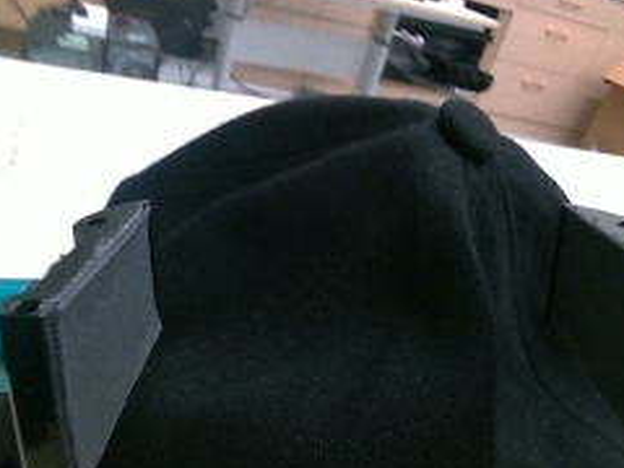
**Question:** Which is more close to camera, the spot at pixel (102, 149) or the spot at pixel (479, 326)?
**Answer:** spot at pixel (479, 326)

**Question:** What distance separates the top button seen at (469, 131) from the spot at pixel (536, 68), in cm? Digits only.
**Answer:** 326

